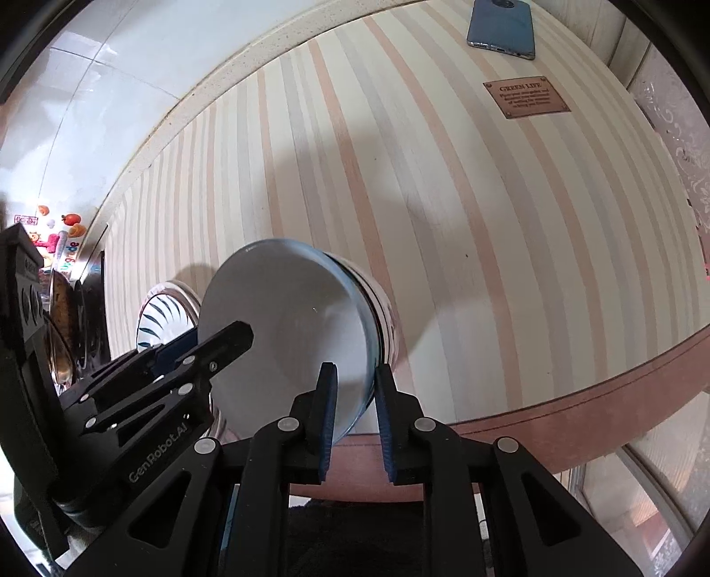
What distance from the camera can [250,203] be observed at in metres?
0.257

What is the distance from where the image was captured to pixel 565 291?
0.154 meters

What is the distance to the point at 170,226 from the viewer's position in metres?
0.318

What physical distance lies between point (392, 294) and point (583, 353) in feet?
0.518

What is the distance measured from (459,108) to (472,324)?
0.596ft

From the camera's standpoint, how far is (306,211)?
23.1 centimetres

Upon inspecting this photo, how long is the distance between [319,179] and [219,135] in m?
0.197

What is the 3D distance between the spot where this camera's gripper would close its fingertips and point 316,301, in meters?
0.052

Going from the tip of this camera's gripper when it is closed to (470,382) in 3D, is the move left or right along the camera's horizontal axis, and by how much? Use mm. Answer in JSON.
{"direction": "right", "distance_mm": 84}

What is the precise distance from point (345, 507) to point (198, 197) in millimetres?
400

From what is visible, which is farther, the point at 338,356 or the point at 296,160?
the point at 296,160

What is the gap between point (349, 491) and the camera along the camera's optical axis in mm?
215

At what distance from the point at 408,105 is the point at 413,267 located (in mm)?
151

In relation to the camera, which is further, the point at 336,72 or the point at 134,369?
the point at 336,72

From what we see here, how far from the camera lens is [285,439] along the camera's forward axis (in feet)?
0.224

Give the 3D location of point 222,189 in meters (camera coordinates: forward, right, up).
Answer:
(0.276, -0.154, 0.132)

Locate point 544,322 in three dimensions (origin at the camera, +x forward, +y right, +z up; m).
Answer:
(0.160, 0.136, -0.014)

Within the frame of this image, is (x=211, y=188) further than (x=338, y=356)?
Yes

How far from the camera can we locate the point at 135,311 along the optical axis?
364 mm

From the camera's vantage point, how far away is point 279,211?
0.242m

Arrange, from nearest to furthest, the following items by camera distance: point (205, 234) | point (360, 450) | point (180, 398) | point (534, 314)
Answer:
1. point (180, 398)
2. point (534, 314)
3. point (360, 450)
4. point (205, 234)

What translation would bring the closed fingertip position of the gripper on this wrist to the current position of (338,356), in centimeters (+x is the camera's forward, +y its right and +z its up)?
(2.2, -1.0, 0.6)

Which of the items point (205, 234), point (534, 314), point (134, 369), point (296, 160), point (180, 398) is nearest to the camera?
point (180, 398)

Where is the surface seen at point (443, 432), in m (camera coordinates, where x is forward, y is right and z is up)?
(0.071, 0.026, -0.038)

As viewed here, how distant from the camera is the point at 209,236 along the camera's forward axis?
11.05 inches

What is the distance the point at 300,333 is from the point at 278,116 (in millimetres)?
249

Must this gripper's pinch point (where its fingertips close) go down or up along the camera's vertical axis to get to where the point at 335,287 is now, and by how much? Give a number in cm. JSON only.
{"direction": "up", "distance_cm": 4.4}
